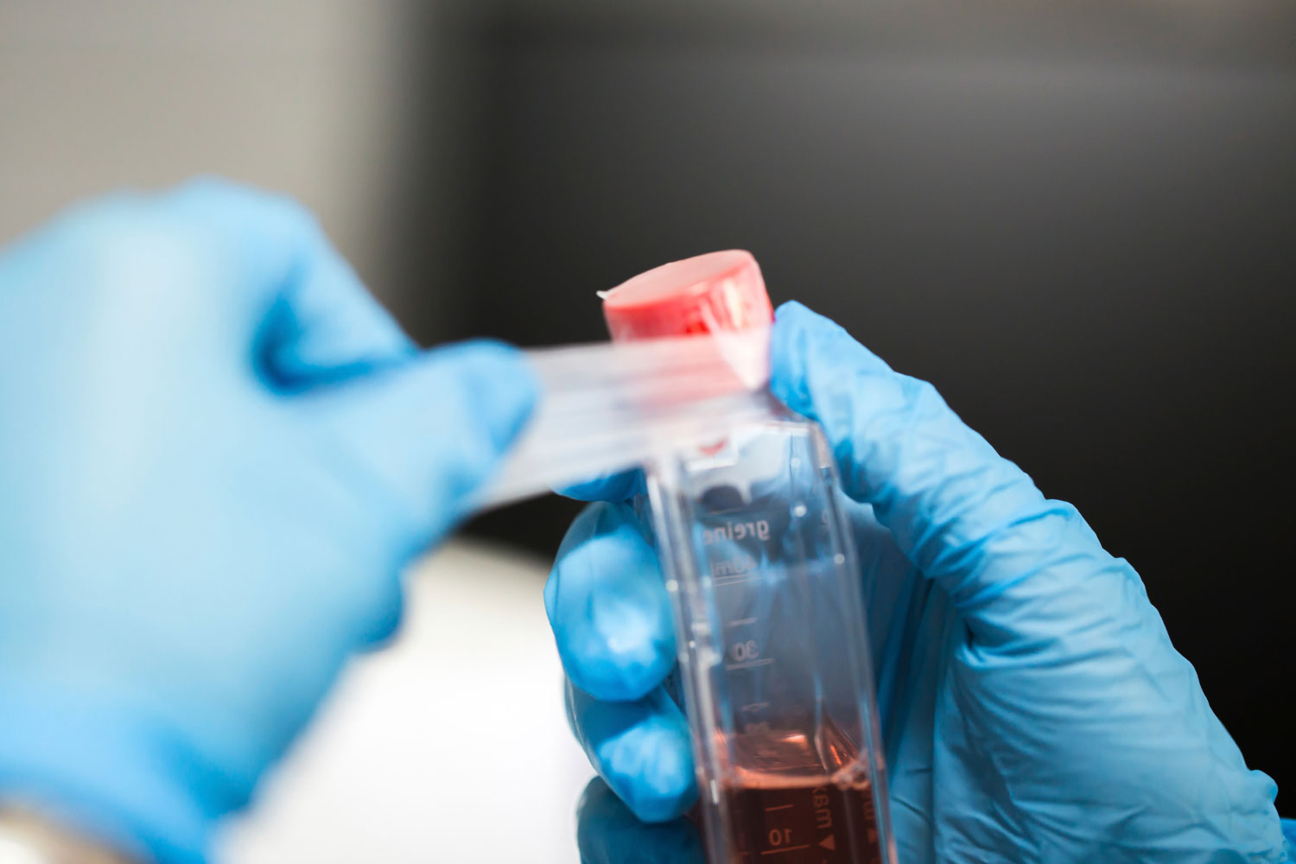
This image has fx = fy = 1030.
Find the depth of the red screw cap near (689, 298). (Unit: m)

0.154m

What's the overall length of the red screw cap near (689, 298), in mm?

25mm

